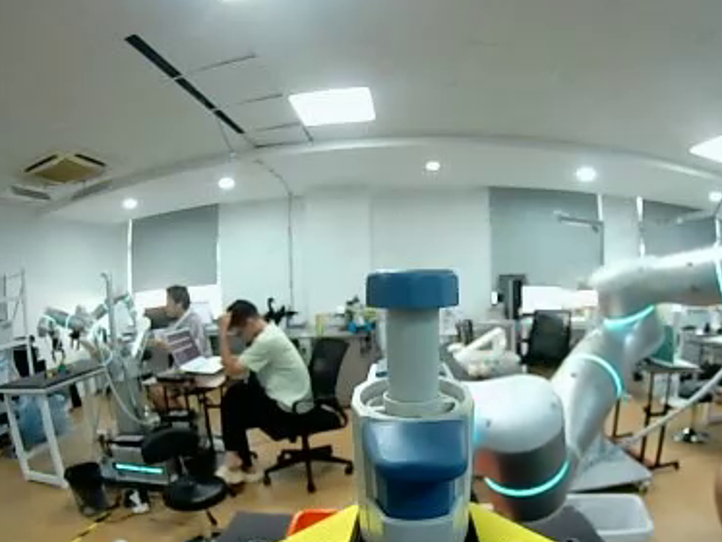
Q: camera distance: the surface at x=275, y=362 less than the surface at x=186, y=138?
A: Yes
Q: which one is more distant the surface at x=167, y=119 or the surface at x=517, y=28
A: Of the two, the surface at x=167, y=119 and the surface at x=517, y=28, the farther is the surface at x=167, y=119.
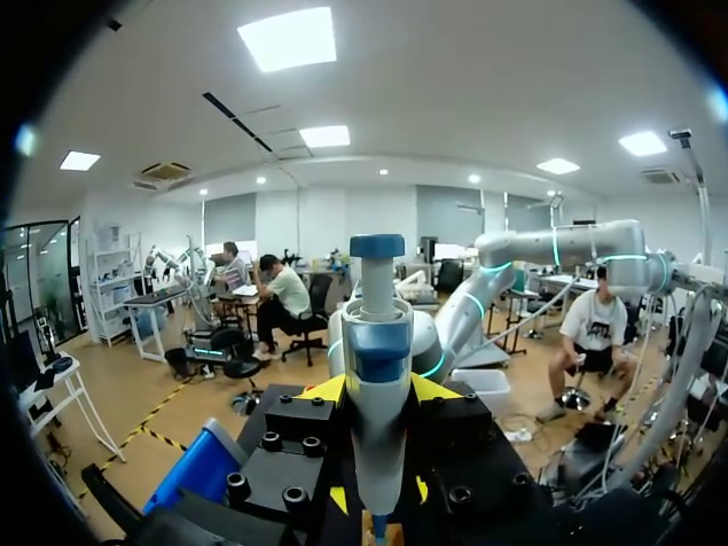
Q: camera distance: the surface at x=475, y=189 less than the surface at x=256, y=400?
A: No
